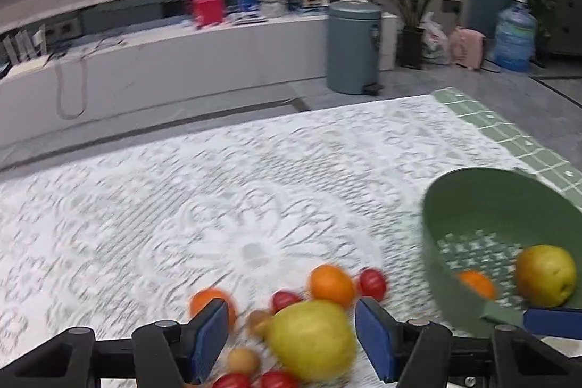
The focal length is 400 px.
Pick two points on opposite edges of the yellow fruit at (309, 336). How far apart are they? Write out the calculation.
True size ≈ 6.3 cm
Edge pixels: (295, 303), (329, 380)
Apparent size = sqrt((329 - 295)^2 + (380 - 303)^2) = 84 px
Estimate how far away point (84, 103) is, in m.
1.537
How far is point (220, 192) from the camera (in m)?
0.495
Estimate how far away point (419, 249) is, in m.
0.414
